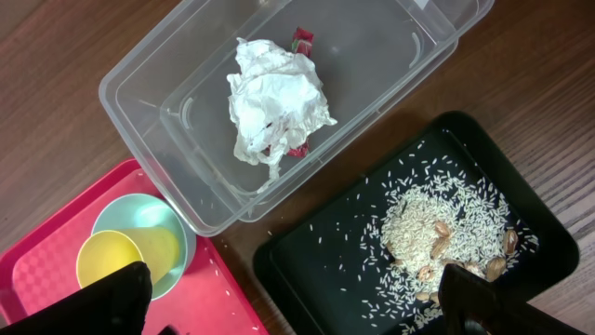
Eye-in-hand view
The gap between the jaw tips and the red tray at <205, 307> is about thirty-two centimetres.
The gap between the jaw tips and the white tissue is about twenty-four centimetres.
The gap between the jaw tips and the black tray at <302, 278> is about twenty-seven centimetres.
